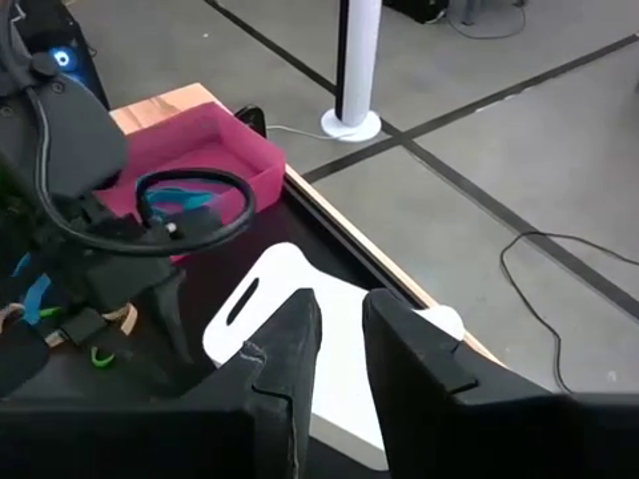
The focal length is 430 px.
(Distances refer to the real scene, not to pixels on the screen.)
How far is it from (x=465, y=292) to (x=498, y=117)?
115.5cm

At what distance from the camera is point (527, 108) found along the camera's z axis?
229.3 cm

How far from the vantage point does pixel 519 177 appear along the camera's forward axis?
1923 mm

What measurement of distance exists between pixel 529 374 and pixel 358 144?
1219mm

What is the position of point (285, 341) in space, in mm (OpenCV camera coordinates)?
(-6, 17, 74)

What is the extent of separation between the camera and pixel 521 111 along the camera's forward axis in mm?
2274

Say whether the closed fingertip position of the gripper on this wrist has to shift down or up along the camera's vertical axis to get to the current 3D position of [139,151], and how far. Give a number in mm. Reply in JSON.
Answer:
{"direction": "up", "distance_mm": 139}

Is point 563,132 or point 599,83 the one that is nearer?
point 563,132

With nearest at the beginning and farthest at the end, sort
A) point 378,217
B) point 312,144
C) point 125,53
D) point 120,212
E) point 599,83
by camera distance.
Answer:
point 120,212, point 378,217, point 312,144, point 599,83, point 125,53

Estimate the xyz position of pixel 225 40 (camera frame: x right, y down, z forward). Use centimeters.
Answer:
(-61.1, -129.2, 277.4)

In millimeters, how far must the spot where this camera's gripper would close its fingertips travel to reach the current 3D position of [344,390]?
248

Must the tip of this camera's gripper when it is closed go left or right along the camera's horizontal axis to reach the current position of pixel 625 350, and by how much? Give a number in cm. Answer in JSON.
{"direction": "right", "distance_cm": 95.0}

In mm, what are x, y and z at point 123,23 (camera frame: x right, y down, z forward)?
(-1381, -1520, 2964)

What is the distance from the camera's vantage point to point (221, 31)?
9.396 feet

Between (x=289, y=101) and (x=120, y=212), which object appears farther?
(x=289, y=101)

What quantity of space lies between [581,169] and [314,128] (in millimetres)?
1233

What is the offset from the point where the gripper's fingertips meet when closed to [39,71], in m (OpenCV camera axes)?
(-0.146, -0.101, 0.099)

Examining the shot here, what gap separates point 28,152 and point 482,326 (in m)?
1.431

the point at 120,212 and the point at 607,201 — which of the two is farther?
the point at 607,201

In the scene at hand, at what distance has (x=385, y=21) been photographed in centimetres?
297.6

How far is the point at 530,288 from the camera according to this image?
1.533 metres

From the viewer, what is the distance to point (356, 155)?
201.1cm

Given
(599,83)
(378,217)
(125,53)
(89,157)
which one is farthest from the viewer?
(125,53)

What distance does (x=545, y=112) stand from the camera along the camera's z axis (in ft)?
7.435

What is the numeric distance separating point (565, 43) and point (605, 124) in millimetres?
902

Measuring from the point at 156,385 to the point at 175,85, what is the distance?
2.310 meters

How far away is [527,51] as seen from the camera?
270.8cm
